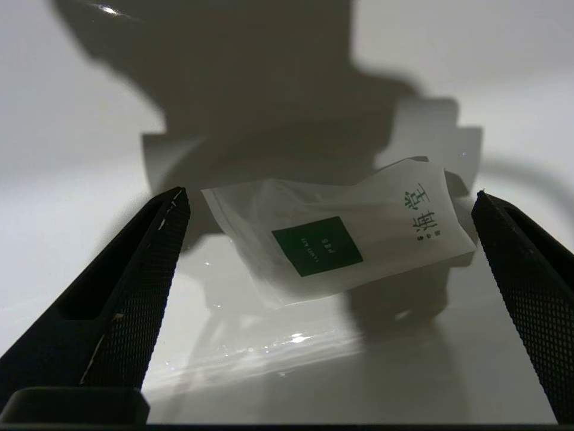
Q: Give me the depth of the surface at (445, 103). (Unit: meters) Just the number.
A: 0.145
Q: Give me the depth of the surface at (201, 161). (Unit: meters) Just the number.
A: 0.152
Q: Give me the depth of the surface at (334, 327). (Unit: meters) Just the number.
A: 0.186
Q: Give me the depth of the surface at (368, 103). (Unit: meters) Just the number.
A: 0.145
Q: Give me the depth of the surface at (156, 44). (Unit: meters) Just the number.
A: 0.135
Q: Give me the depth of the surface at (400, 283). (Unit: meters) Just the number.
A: 0.177
